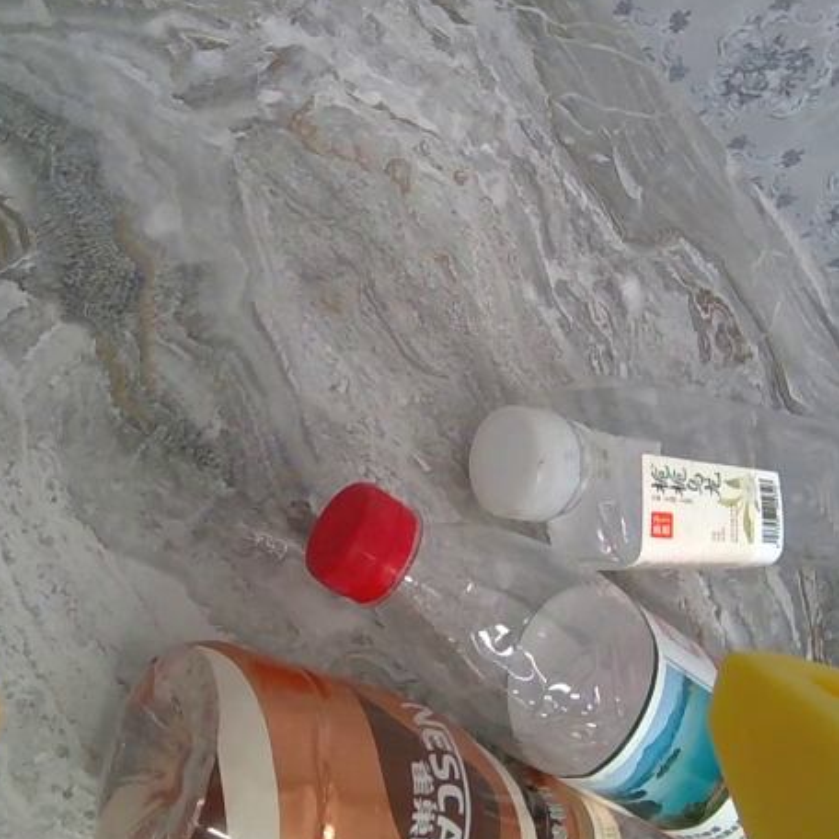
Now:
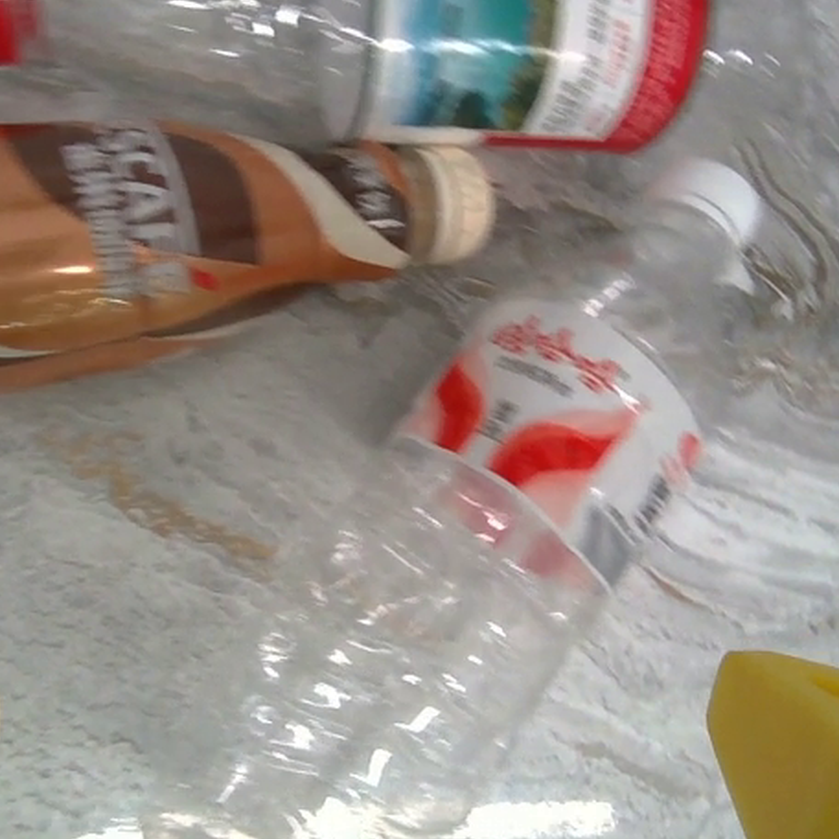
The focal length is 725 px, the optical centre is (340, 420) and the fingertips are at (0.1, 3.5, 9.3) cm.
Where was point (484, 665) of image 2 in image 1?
out of view
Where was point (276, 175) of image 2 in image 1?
[516, 828]
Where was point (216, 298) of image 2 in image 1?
out of view
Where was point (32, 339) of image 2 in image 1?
out of view
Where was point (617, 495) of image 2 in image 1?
out of view
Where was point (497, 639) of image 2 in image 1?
out of view
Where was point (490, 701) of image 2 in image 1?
out of view
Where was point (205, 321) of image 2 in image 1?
out of view
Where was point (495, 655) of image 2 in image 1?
out of view
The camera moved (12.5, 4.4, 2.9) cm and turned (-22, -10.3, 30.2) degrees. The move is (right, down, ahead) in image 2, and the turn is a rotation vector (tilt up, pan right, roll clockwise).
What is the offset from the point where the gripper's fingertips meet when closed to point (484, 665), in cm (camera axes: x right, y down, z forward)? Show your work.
In image 1: out of view, so can't triangulate
Depth by eye ≈ 18.1 cm
Right of the camera = (x − centre x) × depth ÷ focal length = (484 − 340) × 18.1 ÷ 725 = 3.6 cm
Down from the camera = (y − centre y) × depth ÷ focal length = (665 − 420) × 18.1 ÷ 725 = 6.1 cm
From the fingertips = (right, down, depth) − fingertips = (3.6, 6.1, 18.1) − (0.1, 3.5, 9.3) = (3.5, 2.6, 8.8) cm
Between the fingers? no
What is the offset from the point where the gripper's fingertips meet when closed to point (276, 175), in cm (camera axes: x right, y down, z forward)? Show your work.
In image 1: (516, 828)
Lens distortion: small
Corrected for the turn = (516, 828) rotated by (22, 10.3, -30.2) degrees = (743, 375)
Shift in x = 743 − 276 = 467 px
Pixels from centre = 743 − 340 = 403 px
Depth = (focal length × move right − pixels from centre × move ahead) ÷ shift = (725 × 12.5 − 403 × 2.9) ÷ 467 = (9062.5 − 1168.7) ÷ 467 = 7893.8 ÷ 467 = 16.9 cm
Right of the camera = (x − centre x) × depth ÷ focal length = (276 − 340) × 16.9 ÷ 725 = -1.5 cm
Down from the camera = (y − centre y) × depth ÷ focal length = (175 − 420) × 16.9 ÷ 725 = -5.7 cm
From the fingertips = (right, down, depth) − fingertips = (-1.5, -5.7, 16.9) − (0.1, 3.5, 9.3) = (-1.6, -9.2, 7.6) cm
Between the fingers? no
